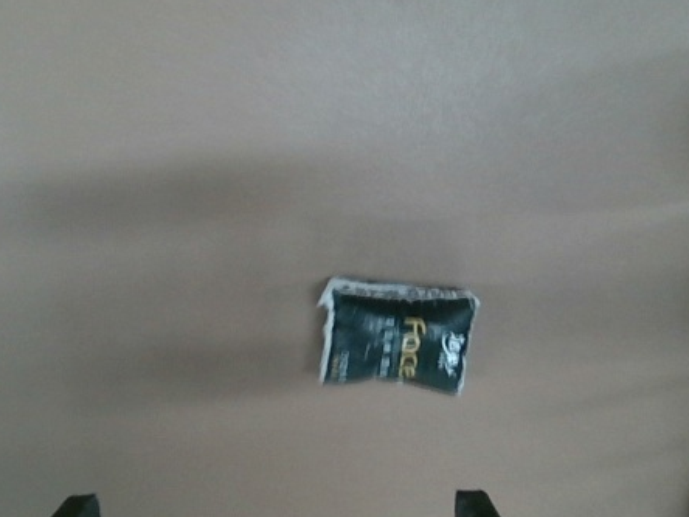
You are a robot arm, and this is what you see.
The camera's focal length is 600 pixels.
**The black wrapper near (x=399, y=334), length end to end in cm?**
It measures roughly 7.7 cm.

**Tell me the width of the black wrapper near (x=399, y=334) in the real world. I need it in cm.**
Around 5.3 cm, I'd say.

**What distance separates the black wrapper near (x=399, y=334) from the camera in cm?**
Roughly 31.9 cm from the viewpoint.

